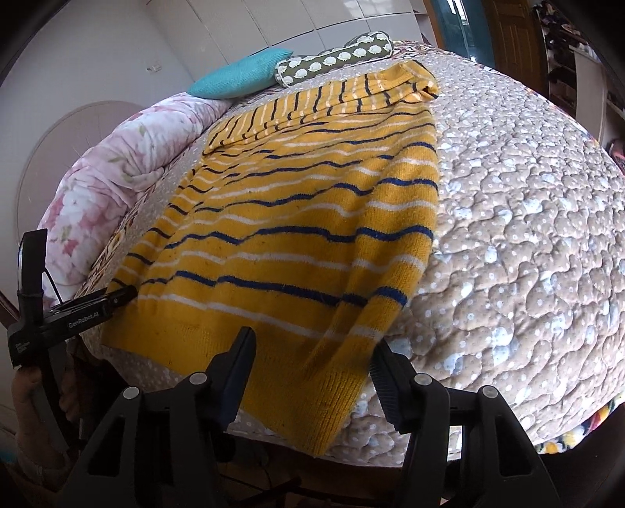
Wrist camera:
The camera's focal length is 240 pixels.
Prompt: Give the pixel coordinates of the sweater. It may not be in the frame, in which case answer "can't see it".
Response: (297, 218)

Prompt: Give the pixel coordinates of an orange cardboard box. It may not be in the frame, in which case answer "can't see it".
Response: can't see it

